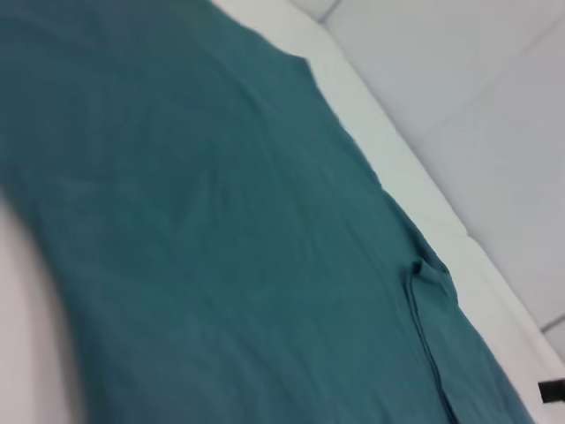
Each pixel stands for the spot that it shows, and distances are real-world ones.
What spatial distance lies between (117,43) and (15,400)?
0.32m

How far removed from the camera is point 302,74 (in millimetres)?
758

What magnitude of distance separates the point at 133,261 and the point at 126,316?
0.04 m

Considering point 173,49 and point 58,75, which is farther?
point 173,49

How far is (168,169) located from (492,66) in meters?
0.74

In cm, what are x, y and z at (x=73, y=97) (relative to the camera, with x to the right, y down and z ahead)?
(-13.0, -7.6, 34.8)

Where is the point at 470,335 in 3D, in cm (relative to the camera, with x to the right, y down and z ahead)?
(19.9, 12.3, 55.5)

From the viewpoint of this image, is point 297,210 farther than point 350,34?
No

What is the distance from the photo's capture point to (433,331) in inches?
19.76

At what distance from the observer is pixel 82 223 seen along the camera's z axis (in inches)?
10.85

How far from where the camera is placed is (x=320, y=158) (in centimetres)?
60.0

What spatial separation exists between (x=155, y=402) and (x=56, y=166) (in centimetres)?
13.8

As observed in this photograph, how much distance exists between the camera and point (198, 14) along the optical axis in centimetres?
61.6

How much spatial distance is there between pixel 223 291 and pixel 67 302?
0.10m

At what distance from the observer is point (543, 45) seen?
876 millimetres

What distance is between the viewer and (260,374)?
296 mm

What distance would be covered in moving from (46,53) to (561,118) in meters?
0.76

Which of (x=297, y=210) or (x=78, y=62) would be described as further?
(x=297, y=210)

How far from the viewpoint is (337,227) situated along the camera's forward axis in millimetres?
508

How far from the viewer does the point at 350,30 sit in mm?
1124

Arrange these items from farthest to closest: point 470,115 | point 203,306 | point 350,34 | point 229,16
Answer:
point 350,34 > point 470,115 > point 229,16 > point 203,306

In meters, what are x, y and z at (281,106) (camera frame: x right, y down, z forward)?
(0.006, -0.126, 0.618)

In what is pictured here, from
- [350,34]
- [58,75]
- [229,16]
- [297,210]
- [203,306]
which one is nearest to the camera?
[203,306]
